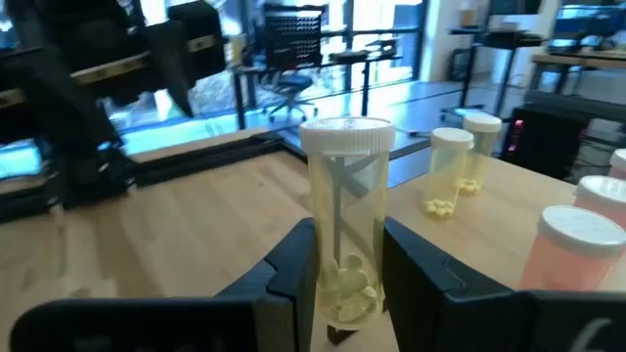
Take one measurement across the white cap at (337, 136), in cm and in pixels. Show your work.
Physical size ~ 2.5 cm
Opposite edges: (300, 136), (394, 136)
Apparent size = 394 - 300 = 94 px
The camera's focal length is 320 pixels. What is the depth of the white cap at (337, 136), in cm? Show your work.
Depth = focal length * physical size / apparent size = 320 * 2.5 / 94 = 8.5 cm
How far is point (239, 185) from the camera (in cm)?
57.7
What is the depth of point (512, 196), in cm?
26.5
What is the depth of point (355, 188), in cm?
8.6
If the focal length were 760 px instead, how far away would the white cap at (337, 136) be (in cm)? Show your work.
Depth = focal length * physical size / apparent size = 760 * 2.5 / 94 = 20.2 cm
